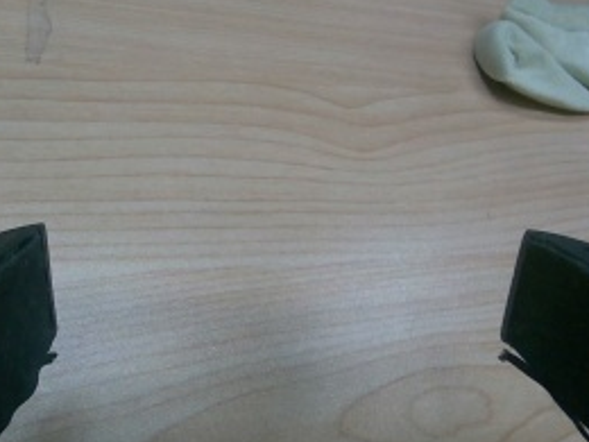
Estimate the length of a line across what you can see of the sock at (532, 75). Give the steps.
Physical span: about 5.7 cm
Opposite edges: (480, 31), (571, 109)
Span in the image = sqrt((571 - 480)^2 + (109 - 31)^2) = 120 px
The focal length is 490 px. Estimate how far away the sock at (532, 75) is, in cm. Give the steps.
Distance from the camera = focal length * physical span / span in the image = 490 * 5.7 / 120 = 23.3 cm
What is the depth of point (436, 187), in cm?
18.1
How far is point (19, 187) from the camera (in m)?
0.15
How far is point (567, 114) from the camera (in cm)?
23.3
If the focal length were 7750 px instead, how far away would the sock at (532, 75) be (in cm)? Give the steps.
Distance from the camera = focal length * physical span / span in the image = 7750 * 5.7 / 120 = 368.1 cm
